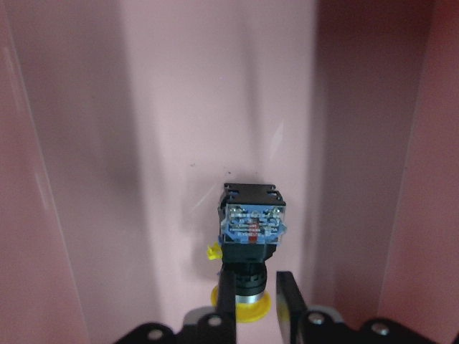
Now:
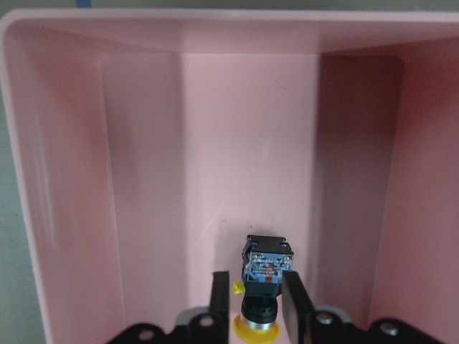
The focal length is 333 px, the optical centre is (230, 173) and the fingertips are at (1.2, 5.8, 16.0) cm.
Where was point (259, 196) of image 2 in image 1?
[237, 129]
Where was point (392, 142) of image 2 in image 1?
[424, 50]
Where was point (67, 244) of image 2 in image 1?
out of view
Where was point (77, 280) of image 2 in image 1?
out of view
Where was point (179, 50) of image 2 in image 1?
out of view
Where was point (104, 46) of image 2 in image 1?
out of view
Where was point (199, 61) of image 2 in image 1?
out of view
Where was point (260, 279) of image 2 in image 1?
[242, 239]
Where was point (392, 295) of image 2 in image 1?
[415, 262]
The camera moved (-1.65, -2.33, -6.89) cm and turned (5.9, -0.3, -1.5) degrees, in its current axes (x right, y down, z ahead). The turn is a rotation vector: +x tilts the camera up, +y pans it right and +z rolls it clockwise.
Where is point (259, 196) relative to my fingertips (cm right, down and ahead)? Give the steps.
Same point in image 1: (237, 129)
Lens distortion: small
Corrected for the turn = (237, 129) rotated by (-5.9, 0.3, 1.5) degrees = (239, 164)
Shift in y = 164 − 196 = -32 px
Pixels from centre = 164 − 173 = -9 px
Depth = (focal length × move down − pixels from centre × move ahead) / shift = (333 × (-2.33) − (-9) × (-6.89)) / (-32) = (-775.89 − 62.01) / (-32) = -837.9 / (-32) = 26.2 cm
Right of the camera = (x − centre x) × depth / focal length = (259 − 230) × 26.2 / 333 = 2.3 cm
Down from the camera = (y − centre y) × depth / focal length = (196 − 173) × 26.2 / 333 = 1.8 cm
Offset = (right, down, depth) − fingertips = (2.3, 1.8, 26.2) − (1.2, 5.8, 16.0) = (1.1, -4.0, 10.2) cm
Would closing now pinch that exact spot? no
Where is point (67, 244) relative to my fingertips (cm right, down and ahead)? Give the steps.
Same point in image 1: out of view, so can't triangulate
Depth by eye ≈ 18.9 cm
Right of the camera = (x − centre x) × depth / focal length = (67 − 230) × 18.9 / 333 = -9.3 cm
Down from the camera = (y − centre y) × depth / focal length = (244 − 173) × 18.9 / 333 = 4.0 cm
Offset = (right, down, depth) − fingertips = (-9.3, 4.0, 18.9) − (1.2, 5.8, 16.0) = (-10.5, -1.8, 2.9) cm
Would closing now pinch that exact spot? no
